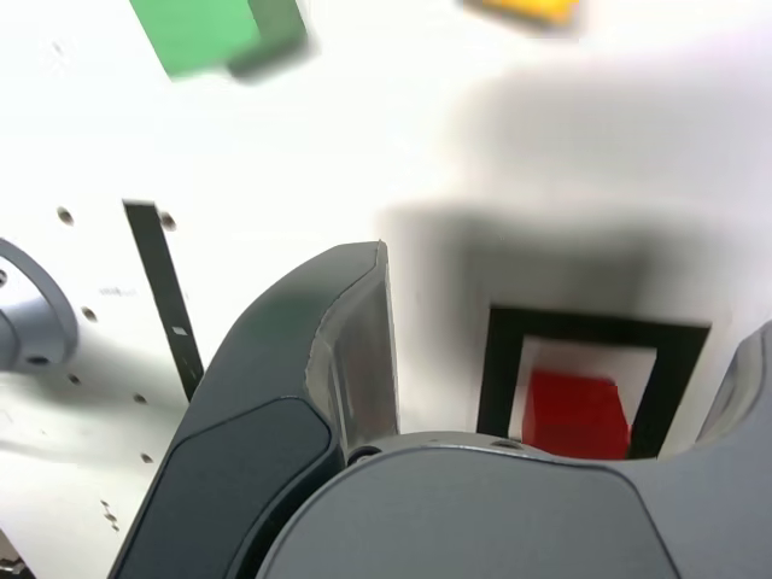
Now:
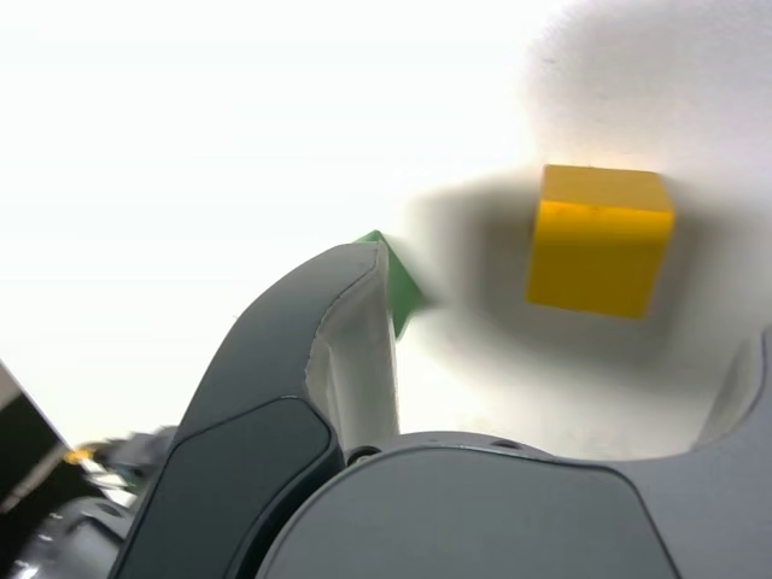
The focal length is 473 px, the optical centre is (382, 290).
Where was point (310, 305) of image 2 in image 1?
moved
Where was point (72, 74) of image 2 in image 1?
out of view
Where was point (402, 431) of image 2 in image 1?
[262, 247]
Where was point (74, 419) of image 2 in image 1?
out of view
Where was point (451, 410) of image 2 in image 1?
[323, 219]
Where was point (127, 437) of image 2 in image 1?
out of view
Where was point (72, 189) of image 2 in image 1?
out of view
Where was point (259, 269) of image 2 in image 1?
out of view
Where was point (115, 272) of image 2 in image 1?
out of view
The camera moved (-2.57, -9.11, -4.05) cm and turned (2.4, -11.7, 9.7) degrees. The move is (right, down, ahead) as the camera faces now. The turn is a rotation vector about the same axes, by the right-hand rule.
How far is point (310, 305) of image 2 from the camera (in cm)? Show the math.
Same point in image 1: it moved, so can't triangulate
Depth by eye ≈ 9.4 cm
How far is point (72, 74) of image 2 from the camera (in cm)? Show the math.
Same point in image 1: out of view, so can't triangulate
Depth by eye ≈ 22.8 cm
